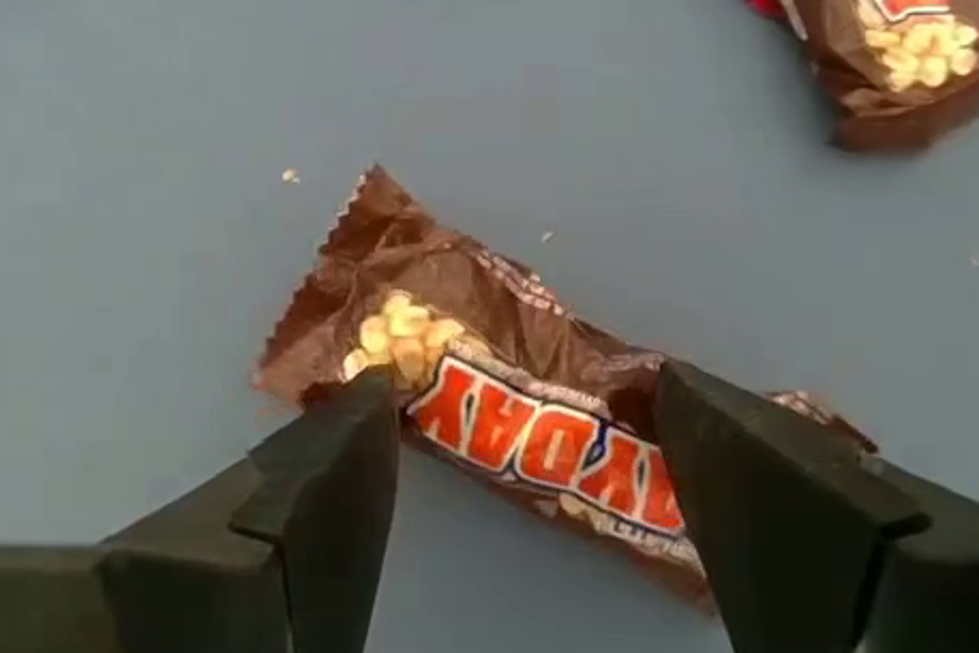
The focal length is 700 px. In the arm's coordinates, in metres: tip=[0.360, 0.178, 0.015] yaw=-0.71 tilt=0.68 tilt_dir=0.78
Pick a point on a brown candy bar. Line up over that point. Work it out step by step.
Brown candy bar: pixel (894, 9)
Spot straight below the gripper: (524, 407)
Error right in the image ≈ 0.074 m
Error up in the image ≈ 0.077 m
Image right, in the arm's axes = (cos(yaw), sin(yaw)) = (cos(-0.71), sin(-0.71)) = (0.758, -0.652)
Image up, in the arm's axes = (-sin(yaw), cos(yaw)) = (0.652, 0.758)
Move = error right · image right + error up · image up = 0.074 · (0.758, -0.652) + 0.077 · (0.652, 0.758) = (0.106, 0.010) m
Goal = tip + move = (0.360, 0.178) + (0.106, 0.010) = (0.466, 0.188) m
Distance to move = √(0.106² + 0.010²) = 0.106 m
Lined up before the move (within 0.02 m)? 0.106 ≥ 0.02, so no
